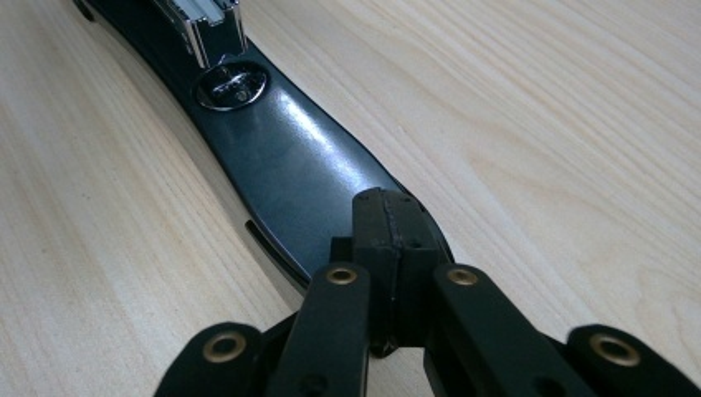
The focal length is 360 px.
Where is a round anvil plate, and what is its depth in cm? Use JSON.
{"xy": [232, 85], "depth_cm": 13.5}
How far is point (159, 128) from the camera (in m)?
0.14
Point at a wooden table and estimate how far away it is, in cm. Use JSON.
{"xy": [528, 124], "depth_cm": 16.0}
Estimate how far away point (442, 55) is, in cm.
17.4
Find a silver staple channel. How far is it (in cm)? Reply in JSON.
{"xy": [207, 25], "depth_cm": 11.1}
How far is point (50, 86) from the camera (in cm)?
14.8
